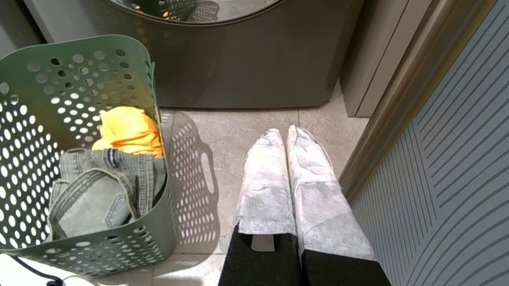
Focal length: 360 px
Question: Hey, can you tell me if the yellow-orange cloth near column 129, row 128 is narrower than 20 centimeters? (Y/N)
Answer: Y

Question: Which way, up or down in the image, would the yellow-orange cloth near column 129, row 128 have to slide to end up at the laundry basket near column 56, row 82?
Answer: up

